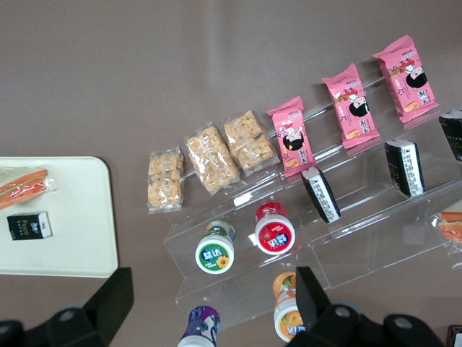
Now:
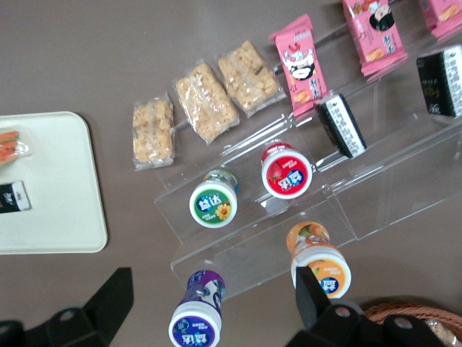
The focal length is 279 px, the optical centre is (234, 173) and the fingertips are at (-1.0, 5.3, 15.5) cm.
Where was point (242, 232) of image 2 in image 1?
[236, 276]
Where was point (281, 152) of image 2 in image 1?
[271, 218]
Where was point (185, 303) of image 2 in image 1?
[187, 337]
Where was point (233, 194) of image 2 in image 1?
[231, 247]
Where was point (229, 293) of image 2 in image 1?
[223, 326]
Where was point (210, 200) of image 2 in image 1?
[212, 252]
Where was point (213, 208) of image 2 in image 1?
[214, 258]
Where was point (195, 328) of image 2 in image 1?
out of view
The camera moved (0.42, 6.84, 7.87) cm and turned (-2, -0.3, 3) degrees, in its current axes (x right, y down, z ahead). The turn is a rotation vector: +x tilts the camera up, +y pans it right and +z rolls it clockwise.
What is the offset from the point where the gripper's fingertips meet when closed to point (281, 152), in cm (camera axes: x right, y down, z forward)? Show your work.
In image 1: (271, 218)
Lens distortion: small
With the camera's turn undone = (271, 218) rotated by (2, 0.3, -3) degrees = (274, 206)
Shift in y = 206 - 152 = 54 px
Pixels from centre = 206 - 173 = 33 px
Depth = (focal length * move down - pixels from centre * move ahead) / shift = (279 * 6.84 - 33 * 7.87) / 54 = (1908.36 - 259.71) / 54 = 1648.65 / 54 = 30.5 cm
Right of the camera = (x - centre x) * depth / focal length = (281 - 234) * 30.5 / 279 = 5.1 cm
Down from the camera = (y - centre y) * depth / focal length = (152 - 173) * 30.5 / 279 = -2.3 cm
From the fingertips = (right, down, depth) - fingertips = (5.1, -2.3, 30.5) - (-1.0, 5.3, 15.5) = (6.1, -7.6, 15.0) cm
Would the fingertips close on that exact spot? no
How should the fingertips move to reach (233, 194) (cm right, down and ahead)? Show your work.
In image 1: (231, 247)
Lens distortion: small
With the camera's turn undone = (231, 247) rotated by (2, 0.3, -3) degrees = (236, 237)
Shift in y = 237 - 194 = 43 px
Pixels from centre = 237 - 173 = 64 px
Depth = (focal length * move down - pixels from centre * move ahead) / shift = (279 * 6.84 - 64 * 7.87) / 43 = (1908.36 - 503.68) / 43 = 1404.68 / 43 = 32.7 cm
Right of the camera = (x - centre x) * depth / focal length = (233 - 234) * 32.7 / 279 = -0.1 cm
Down from the camera = (y - centre y) * depth / focal length = (194 - 173) * 32.7 / 279 = 2.5 cm
From the fingertips = (right, down, depth) - fingertips = (-0.1, 2.5, 32.7) - (-1.0, 5.3, 15.5) = (0.9, -2.8, 17.2) cm
Would the fingertips close on that exact spot? no
